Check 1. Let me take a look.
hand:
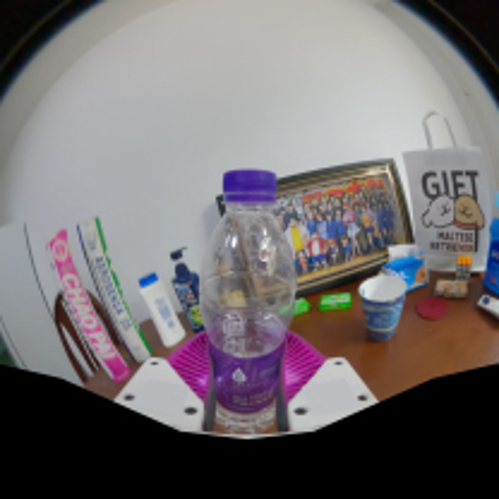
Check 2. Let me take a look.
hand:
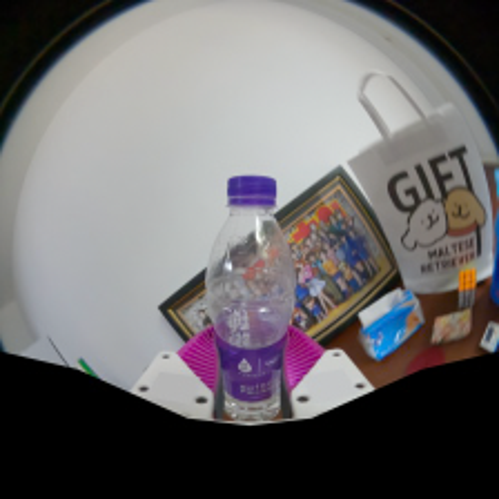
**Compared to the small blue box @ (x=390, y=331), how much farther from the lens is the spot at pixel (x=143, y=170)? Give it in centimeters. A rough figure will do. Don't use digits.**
twenty centimetres

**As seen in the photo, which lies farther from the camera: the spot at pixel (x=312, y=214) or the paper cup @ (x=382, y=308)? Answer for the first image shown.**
the spot at pixel (x=312, y=214)

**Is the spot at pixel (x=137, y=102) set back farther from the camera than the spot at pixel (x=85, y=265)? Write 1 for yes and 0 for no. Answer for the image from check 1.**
0

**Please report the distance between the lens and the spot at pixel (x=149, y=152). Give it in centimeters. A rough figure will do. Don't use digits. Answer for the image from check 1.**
sixty centimetres

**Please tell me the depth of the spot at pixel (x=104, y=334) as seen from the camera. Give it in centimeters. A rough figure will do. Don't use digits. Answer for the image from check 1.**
thirty-seven centimetres

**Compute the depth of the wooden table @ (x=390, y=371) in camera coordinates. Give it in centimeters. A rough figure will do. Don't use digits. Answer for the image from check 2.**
twenty-three centimetres

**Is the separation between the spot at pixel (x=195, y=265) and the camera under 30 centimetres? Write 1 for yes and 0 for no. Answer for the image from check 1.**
0

